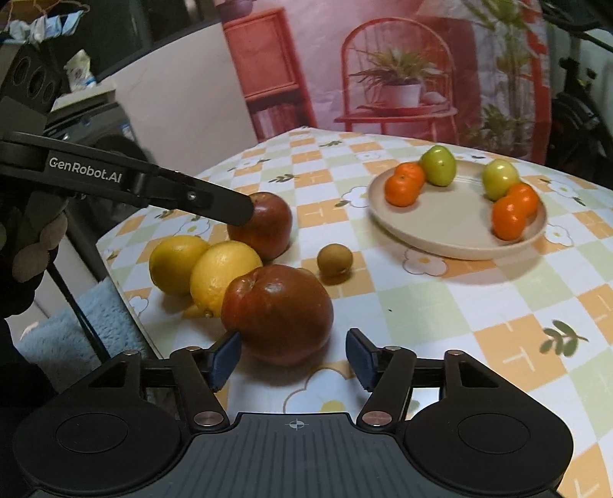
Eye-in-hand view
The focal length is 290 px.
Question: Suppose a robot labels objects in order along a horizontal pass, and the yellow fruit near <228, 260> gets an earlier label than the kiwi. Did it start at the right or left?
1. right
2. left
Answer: 2

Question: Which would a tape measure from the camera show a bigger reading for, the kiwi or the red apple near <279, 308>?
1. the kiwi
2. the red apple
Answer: 1

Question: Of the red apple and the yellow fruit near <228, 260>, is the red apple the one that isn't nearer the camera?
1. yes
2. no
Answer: 2

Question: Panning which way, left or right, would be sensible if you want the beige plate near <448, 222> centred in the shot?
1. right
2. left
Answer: 1

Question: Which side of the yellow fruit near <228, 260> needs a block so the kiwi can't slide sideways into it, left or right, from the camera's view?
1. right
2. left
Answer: 1

